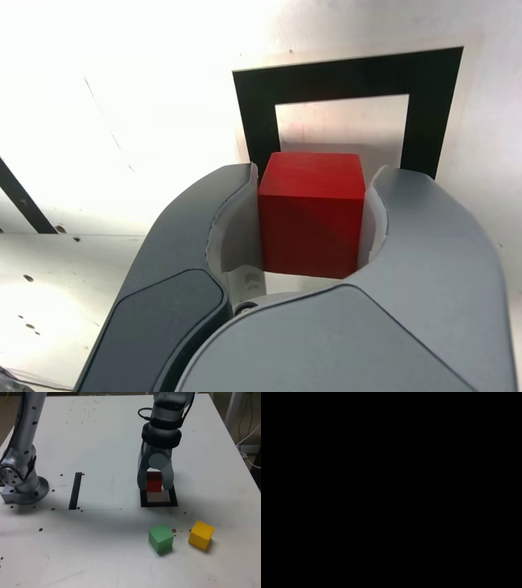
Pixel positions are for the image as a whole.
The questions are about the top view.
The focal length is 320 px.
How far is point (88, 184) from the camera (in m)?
0.212
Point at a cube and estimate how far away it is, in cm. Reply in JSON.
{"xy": [311, 213], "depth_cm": 11.5}
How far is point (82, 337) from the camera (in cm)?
37.6
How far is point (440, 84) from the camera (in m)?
0.138
